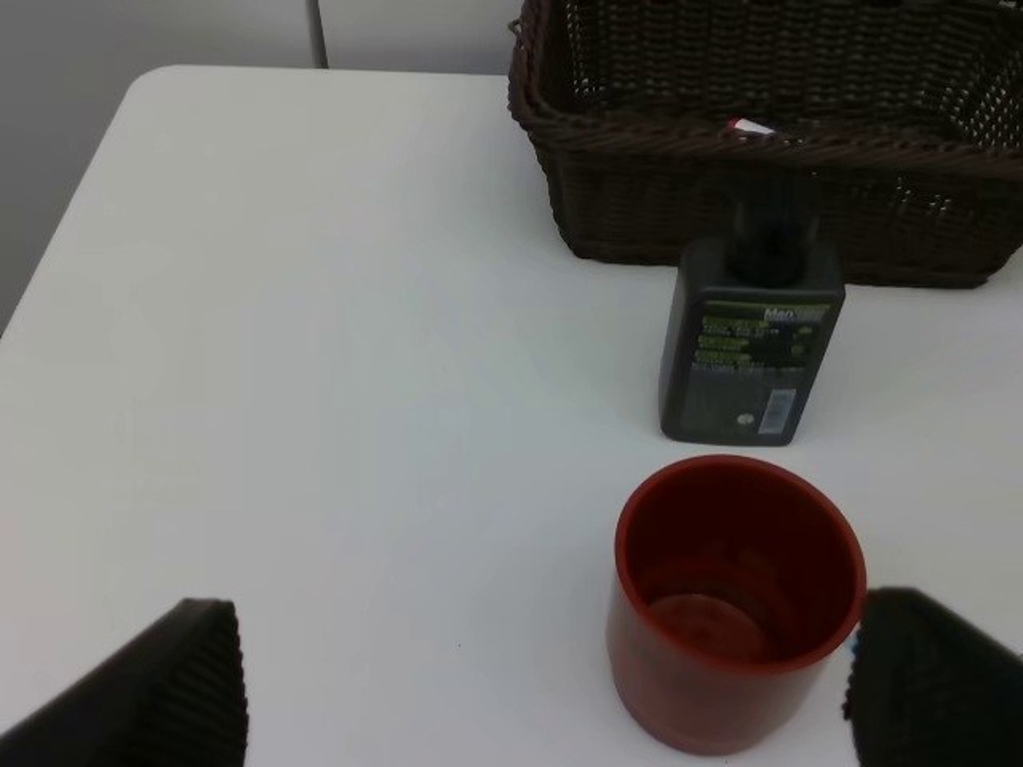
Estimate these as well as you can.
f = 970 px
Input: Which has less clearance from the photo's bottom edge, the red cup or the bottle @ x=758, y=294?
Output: the red cup
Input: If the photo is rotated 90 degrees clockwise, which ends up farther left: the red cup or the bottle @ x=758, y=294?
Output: the red cup
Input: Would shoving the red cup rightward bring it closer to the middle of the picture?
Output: no
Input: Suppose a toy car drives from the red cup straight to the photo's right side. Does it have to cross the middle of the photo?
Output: no
